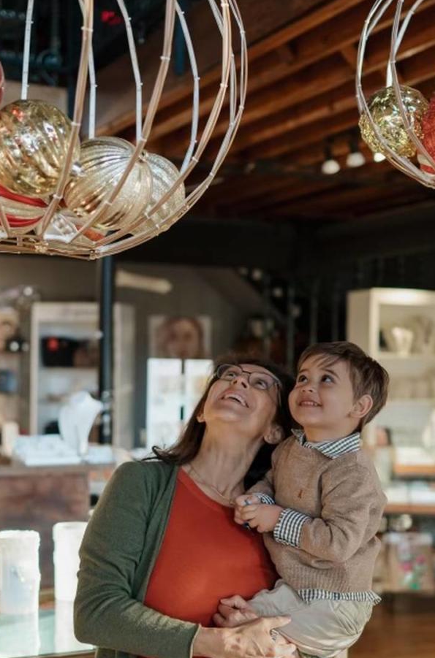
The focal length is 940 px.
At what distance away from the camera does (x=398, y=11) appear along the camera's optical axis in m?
1.84

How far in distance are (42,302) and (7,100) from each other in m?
3.48

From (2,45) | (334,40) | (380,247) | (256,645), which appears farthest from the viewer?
(380,247)

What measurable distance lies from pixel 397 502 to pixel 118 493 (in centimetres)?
508

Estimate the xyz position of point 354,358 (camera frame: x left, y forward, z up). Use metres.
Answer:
(-0.28, 1.93, -0.06)

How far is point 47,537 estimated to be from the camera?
147 inches

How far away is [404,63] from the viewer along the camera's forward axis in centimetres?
440

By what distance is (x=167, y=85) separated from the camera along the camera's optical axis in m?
4.66

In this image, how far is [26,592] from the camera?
2.66 m

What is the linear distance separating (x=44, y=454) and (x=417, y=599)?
368cm

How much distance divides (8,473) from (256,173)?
3575 millimetres

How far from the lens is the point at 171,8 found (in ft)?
4.13

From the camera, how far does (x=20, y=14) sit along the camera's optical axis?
22.3 feet

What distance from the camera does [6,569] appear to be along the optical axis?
105 inches

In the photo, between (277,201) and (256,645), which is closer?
(256,645)

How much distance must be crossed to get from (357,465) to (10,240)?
2.75 feet

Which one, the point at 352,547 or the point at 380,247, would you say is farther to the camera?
the point at 380,247

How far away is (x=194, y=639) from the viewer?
1.67 m

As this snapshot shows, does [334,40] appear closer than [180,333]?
Yes

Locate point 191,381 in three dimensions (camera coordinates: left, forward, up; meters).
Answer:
(0.28, 10.14, -0.57)

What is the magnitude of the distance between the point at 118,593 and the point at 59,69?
5.15 meters

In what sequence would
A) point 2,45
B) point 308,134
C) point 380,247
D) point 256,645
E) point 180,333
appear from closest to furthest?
1. point 256,645
2. point 308,134
3. point 2,45
4. point 380,247
5. point 180,333

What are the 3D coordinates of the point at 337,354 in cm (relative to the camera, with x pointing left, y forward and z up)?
(-24, 191, -5)
